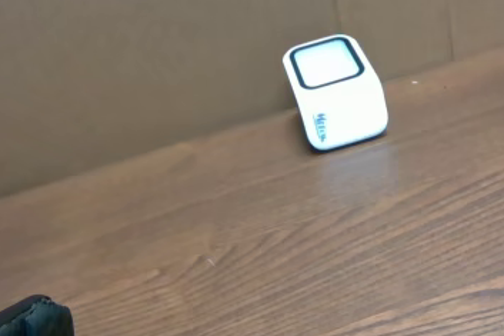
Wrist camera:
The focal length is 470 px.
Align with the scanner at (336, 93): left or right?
Should be right.
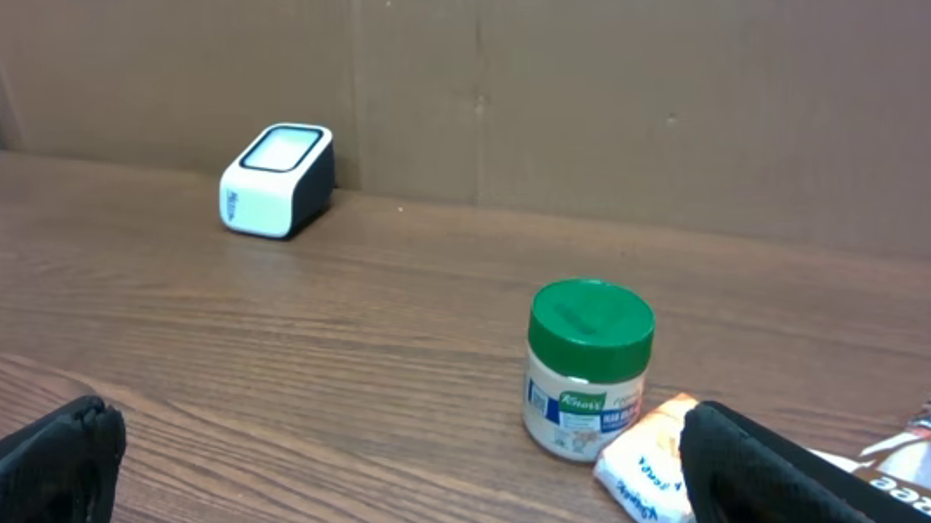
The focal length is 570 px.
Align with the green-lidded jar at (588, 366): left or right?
Should be right.
